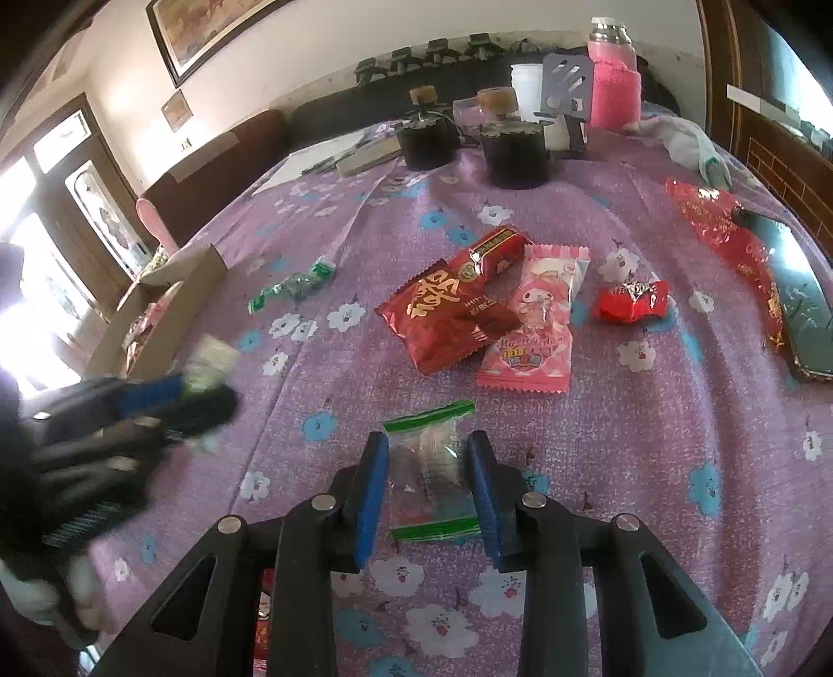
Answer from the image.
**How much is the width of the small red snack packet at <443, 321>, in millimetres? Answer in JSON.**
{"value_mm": 44}

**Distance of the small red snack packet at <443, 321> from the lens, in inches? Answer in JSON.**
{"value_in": 5.9}

